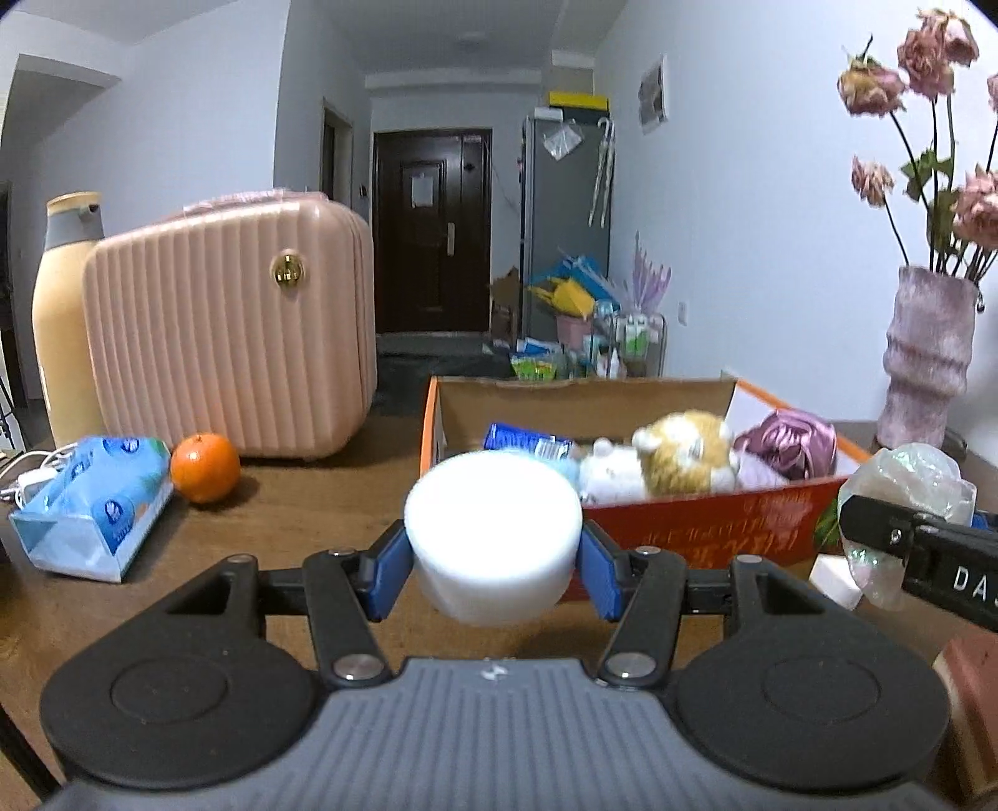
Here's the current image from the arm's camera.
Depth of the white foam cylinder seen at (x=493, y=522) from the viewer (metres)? 0.138 m.
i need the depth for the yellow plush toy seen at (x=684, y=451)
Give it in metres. 0.237 m.
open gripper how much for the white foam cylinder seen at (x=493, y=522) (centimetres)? 5.2 cm.
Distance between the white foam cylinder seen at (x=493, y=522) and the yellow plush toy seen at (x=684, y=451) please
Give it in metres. 0.143 m.
